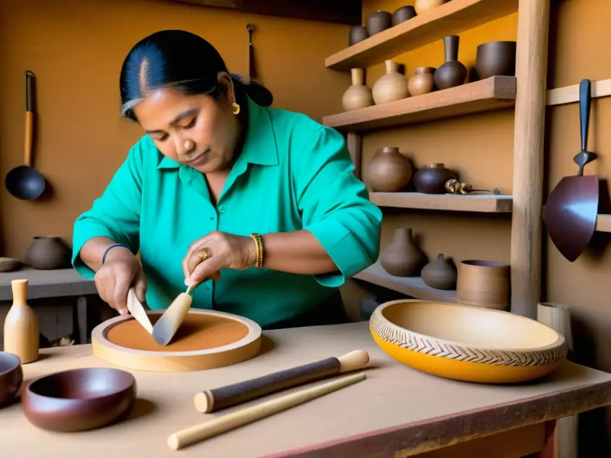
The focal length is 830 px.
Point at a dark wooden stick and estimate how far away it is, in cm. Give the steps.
Position in the image: (277, 381)
Edge pixels: (196, 405), (367, 356)
Span in pixels = √((367 − 196)² + (405 − 356)²) = 178 px
True span ≈ 30.2 cm
Depth = focal length × true span / span in pixels = 830 × 30.2 / 178 = 140.8 cm
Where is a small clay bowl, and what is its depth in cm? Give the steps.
Position in the image: (79, 399)
Edge pixels: (21, 405), (135, 390)
Span in pixels = √((135 − 21)² + (405 − 390)²) = 115 px
True span ≈ 17.5 cm
Depth = focal length × true span / span in pixels = 830 × 17.5 / 115 = 126.3 cm
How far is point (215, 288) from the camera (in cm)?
199.8
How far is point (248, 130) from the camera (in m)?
2.04
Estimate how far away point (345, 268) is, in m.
1.79
